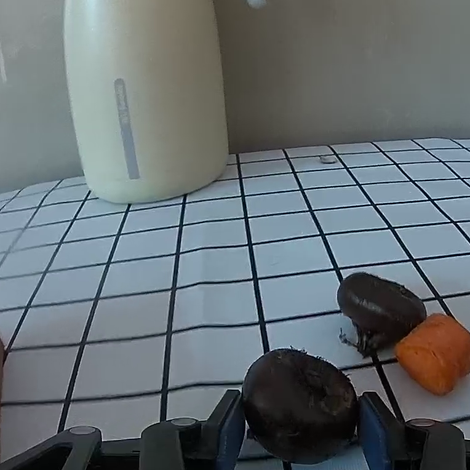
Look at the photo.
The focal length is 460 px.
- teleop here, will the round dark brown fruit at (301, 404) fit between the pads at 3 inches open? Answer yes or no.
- Yes
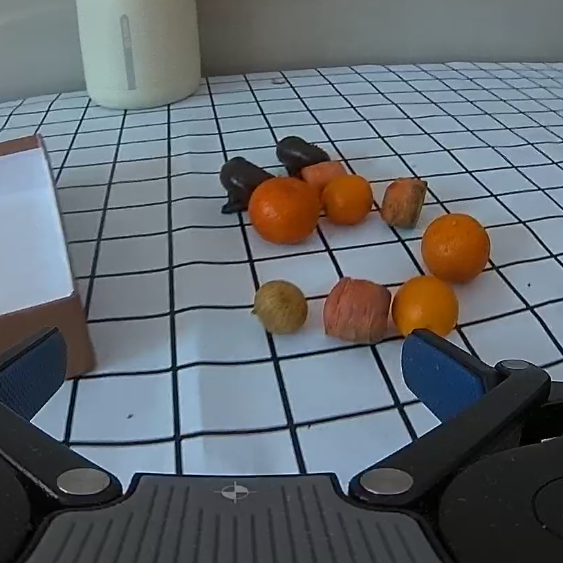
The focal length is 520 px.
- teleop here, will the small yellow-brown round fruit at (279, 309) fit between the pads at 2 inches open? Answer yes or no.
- Yes
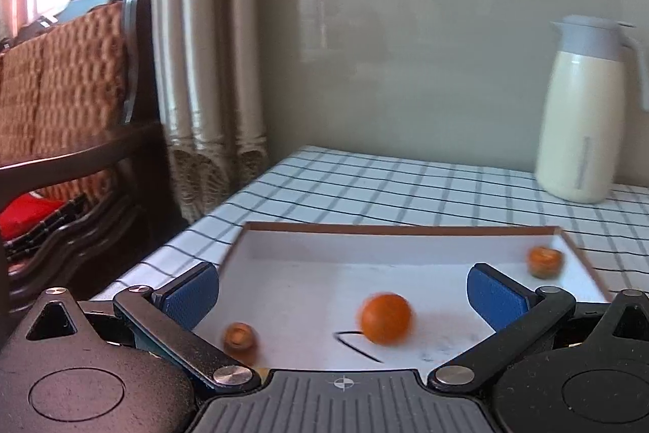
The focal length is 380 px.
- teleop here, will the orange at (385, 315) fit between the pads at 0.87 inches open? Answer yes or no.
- No
